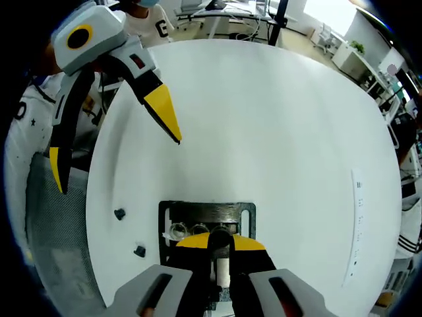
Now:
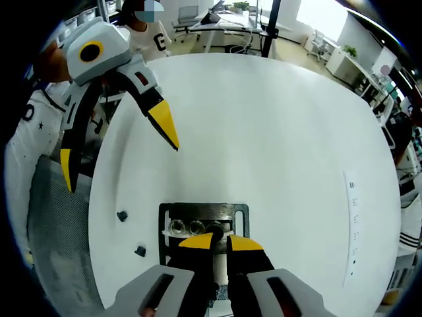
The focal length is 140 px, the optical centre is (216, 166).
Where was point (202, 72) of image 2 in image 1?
[206, 58]
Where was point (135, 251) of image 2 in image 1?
[134, 252]
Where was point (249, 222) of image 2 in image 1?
[256, 223]
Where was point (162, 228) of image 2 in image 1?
[162, 228]
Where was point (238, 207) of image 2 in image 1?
[244, 206]
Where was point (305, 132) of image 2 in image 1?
[314, 127]
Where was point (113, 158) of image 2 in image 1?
[110, 151]
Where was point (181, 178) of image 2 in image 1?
[183, 173]
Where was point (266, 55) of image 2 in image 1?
[273, 44]
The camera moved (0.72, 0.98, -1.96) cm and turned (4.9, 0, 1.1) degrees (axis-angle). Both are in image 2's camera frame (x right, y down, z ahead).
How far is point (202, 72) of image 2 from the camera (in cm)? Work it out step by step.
Match in image 1: (206, 58)
Lens distortion: too large to triangulate
Estimated depth ~ 33.0 cm
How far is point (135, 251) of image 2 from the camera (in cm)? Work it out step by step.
Match in image 1: (134, 252)
Lens distortion: too large to triangulate
Estimated depth ~ 16.9 cm
